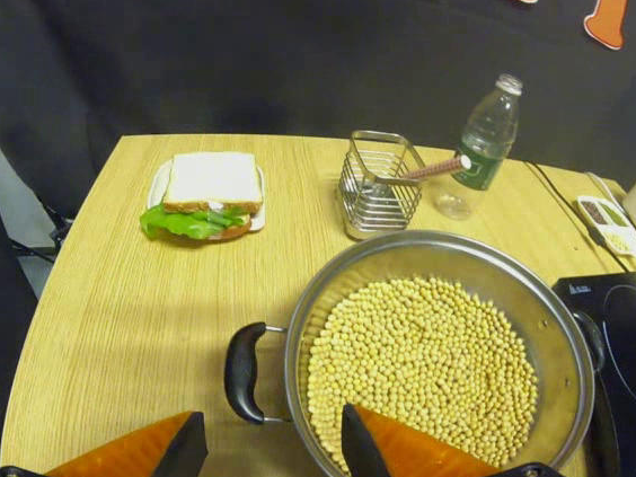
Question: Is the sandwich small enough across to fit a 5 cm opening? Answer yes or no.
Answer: no

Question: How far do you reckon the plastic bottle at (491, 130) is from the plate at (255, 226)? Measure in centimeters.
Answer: The segment joining the plastic bottle at (491, 130) and the plate at (255, 226) has a length of 30 cm.

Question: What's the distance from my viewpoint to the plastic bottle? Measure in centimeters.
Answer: The camera's distance to the plastic bottle comes out to 33 cm.

